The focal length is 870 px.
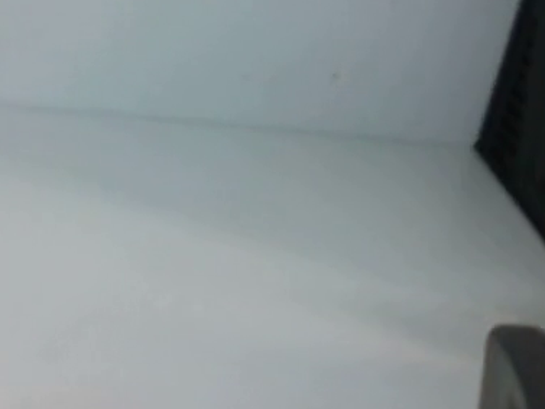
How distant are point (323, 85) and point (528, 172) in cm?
14.9

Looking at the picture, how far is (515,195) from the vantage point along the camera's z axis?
0.607m

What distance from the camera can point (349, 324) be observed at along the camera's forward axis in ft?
1.464

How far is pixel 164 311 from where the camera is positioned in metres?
0.423

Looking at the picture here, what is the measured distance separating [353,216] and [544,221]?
0.423 ft

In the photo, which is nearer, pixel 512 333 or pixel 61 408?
pixel 512 333

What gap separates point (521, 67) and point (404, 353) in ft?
0.865

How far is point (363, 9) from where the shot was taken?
58.5cm

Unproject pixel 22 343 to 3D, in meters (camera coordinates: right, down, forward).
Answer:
(-0.111, 0.062, 0.384)

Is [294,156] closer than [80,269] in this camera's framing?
No

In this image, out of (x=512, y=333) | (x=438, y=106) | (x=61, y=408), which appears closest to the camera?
(x=512, y=333)

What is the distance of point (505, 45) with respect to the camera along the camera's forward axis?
0.622 metres

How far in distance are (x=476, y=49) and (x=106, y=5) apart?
0.848ft

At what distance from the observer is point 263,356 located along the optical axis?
41.1 centimetres

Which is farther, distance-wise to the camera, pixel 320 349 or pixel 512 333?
pixel 320 349

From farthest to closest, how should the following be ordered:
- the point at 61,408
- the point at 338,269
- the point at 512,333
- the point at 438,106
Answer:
the point at 438,106
the point at 338,269
the point at 61,408
the point at 512,333

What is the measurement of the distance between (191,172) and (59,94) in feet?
0.363

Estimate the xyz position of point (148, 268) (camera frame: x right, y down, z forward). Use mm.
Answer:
(-64, 33, 451)

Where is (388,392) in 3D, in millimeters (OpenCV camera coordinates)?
(52, 86, 409)

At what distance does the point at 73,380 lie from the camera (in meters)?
0.371

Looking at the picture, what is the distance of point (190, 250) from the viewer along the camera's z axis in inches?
18.54

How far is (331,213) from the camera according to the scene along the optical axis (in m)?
0.535

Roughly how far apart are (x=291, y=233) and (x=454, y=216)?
4.63 inches
